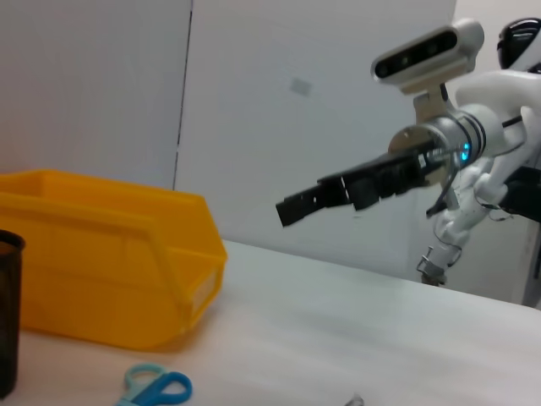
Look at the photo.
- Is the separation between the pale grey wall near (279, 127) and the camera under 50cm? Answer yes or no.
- no
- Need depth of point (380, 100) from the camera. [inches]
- 30.6in.
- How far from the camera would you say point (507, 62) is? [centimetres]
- 192.0cm or so.
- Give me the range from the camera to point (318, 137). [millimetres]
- Close to 809mm.
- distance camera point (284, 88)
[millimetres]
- Close to 813mm.
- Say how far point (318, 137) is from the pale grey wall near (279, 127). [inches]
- They're about 2.6in apart.
